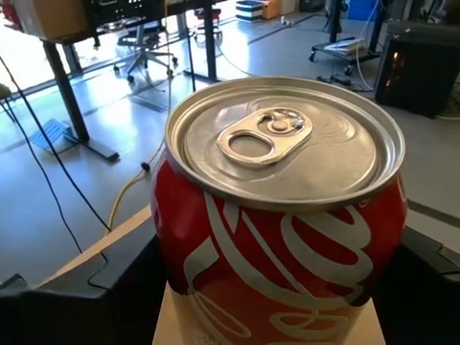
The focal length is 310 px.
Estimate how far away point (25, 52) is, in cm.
294.5
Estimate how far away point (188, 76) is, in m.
3.248
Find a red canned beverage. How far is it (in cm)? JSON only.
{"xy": [279, 201], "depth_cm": 5.9}
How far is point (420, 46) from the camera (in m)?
2.176
